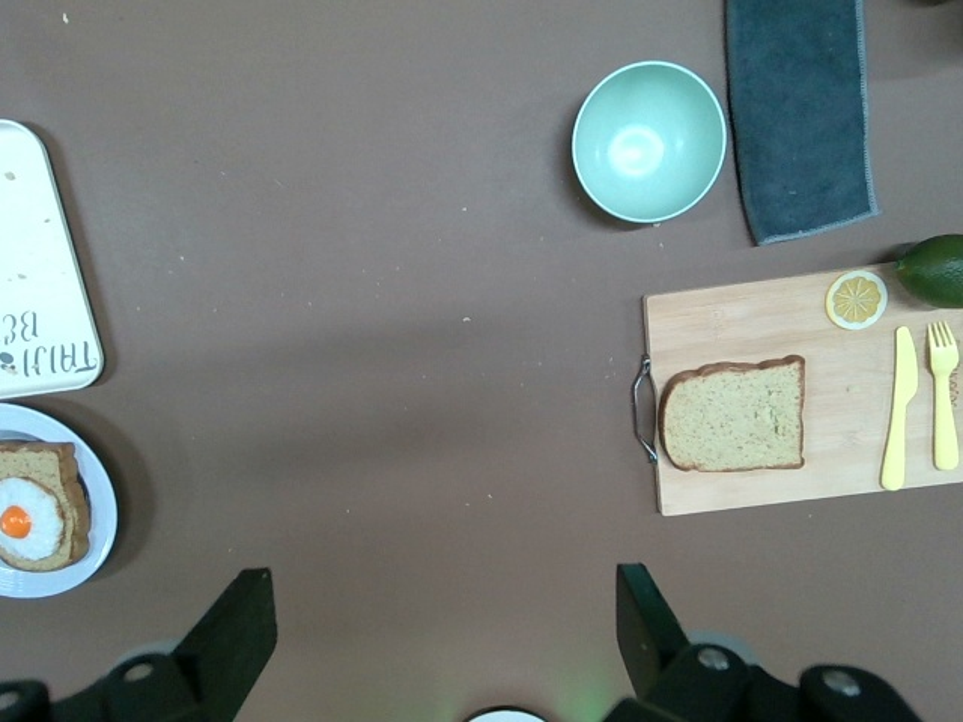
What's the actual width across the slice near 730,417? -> Roughly 15 cm
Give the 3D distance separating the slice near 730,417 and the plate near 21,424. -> Roughly 73 cm
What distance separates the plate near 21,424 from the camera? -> Roughly 59 cm
